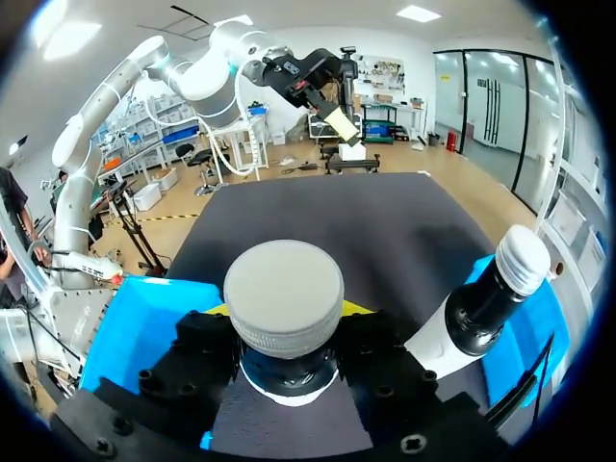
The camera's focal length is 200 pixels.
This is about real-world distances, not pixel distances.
> Judging from the image, how far is the spot at (262, 128) from the spot at (259, 352)? Reply in plain English.
3.87 meters
> What's the depth of the spot at (281, 116) in this frame? Reply in plain English.
Looks like 3.73 meters.
> Where along the depth axis is the spot at (259, 352), counting from the camera? Reply in plain English.
Maybe 0.07 meters.
